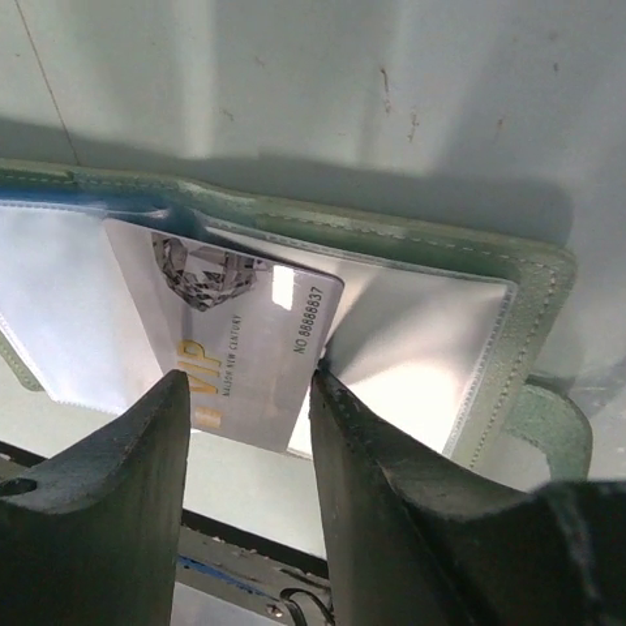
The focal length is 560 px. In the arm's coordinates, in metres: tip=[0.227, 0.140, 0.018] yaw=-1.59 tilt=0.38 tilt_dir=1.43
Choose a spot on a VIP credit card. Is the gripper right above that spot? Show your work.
VIP credit card: pixel (236, 309)
Where the gripper would land: (252, 373)
Gap right in the image ≈ -0.003 m
Gap up in the image ≈ 0.025 m
Image right, in the arm's axes = (cos(yaw), sin(yaw)) = (cos(-1.59), sin(-1.59)) = (-0.019, -1.000)
Image up, in the arm's axes = (-sin(yaw), cos(yaw)) = (1.000, -0.019)
Move = gap right × image right + gap up × image up = -0.003 × (-0.019, -1.000) + 0.025 × (1.000, -0.019) = (0.025, 0.003) m
Goal = tip + move = (0.227, 0.140) + (0.025, 0.003) = (0.252, 0.143) m
Distance to move = √(0.025² + 0.003²) = 0.025 m
Lined up (within 0.02 m)? 0.025 ≥ 0.02, so no
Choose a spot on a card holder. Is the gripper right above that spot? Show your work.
Card holder: pixel (402, 241)
Where the gripper would land: (252, 373)
Gap right in the image ≈ 0.029 m
Gap up in the image ≈ 0.053 m
Image right, in the arm's axes = (cos(yaw), sin(yaw)) = (cos(-1.59), sin(-1.59)) = (-0.019, -1.000)
Image up, in the arm's axes = (-sin(yaw), cos(yaw)) = (1.000, -0.019)
Move = gap right × image right + gap up × image up = 0.029 × (-0.019, -1.000) + 0.053 × (1.000, -0.019) = (0.052, -0.030) m
Goal = tip + move = (0.227, 0.140) + (0.052, -0.030) = (0.279, 0.110) m
Distance to move = √(0.052² + (-0.030)²) = 0.060 m
Lined up (within 0.02 m)? 0.060 ≥ 0.02, so no
